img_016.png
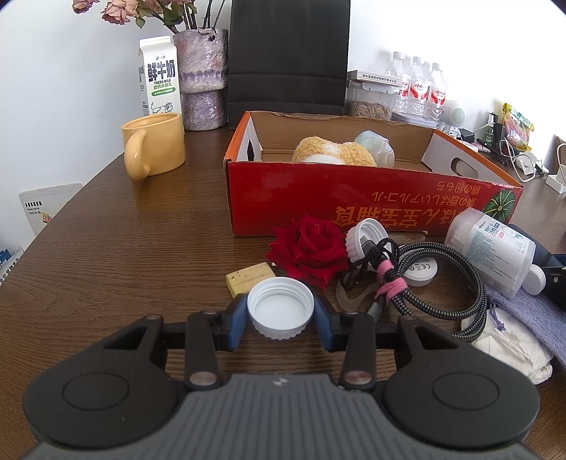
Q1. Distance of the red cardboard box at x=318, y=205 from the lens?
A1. roughly 21.0cm

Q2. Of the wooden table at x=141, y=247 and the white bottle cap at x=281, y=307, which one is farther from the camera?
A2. the wooden table

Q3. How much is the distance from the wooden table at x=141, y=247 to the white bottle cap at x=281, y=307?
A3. roughly 15.0cm

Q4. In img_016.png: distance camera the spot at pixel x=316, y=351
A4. roughly 14.5cm

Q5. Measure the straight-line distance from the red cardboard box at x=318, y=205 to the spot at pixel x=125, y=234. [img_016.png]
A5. roughly 18.9cm

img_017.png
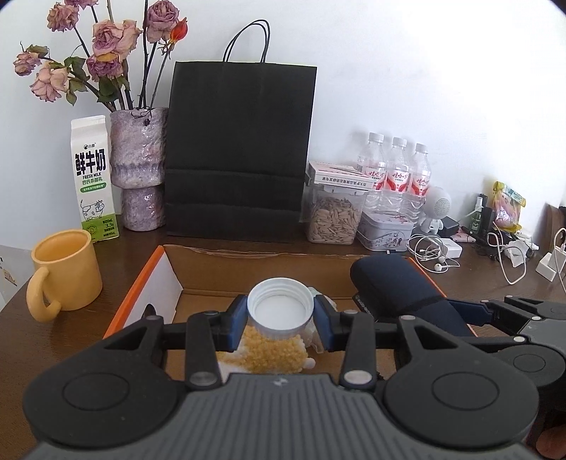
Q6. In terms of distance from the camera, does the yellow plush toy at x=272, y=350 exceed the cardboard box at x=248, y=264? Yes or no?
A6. no

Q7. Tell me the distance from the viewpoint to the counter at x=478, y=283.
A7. roughly 41.3cm

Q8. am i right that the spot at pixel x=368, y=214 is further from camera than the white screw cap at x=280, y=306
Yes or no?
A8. yes

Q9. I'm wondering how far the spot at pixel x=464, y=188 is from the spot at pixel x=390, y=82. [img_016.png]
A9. roughly 34.8cm

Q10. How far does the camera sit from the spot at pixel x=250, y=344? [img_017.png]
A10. roughly 20.0cm

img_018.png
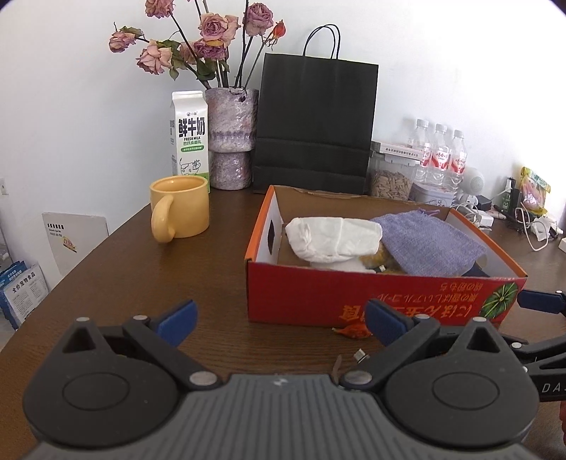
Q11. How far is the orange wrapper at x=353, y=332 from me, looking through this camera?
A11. roughly 22.9cm

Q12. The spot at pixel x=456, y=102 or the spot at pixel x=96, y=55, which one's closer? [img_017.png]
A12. the spot at pixel x=96, y=55

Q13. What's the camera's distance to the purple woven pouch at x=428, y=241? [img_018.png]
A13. roughly 27.5cm

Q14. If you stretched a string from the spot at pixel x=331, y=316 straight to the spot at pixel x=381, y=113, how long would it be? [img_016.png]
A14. roughly 55.7cm

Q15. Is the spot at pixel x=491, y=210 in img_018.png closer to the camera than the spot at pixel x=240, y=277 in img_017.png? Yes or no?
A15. no

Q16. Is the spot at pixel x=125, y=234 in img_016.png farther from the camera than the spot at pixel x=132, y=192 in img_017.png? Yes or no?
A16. no

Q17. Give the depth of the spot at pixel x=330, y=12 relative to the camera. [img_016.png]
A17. roughly 39.1cm

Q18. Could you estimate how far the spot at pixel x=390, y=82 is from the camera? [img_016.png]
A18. roughly 42.8cm

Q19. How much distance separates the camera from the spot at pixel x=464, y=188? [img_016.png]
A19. roughly 20.2cm

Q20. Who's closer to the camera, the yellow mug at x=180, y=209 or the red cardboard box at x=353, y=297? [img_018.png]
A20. the red cardboard box

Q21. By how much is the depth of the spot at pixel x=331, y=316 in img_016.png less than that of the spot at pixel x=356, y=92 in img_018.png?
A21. 37.4cm

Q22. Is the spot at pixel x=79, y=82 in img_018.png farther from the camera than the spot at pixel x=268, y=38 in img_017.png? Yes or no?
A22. yes

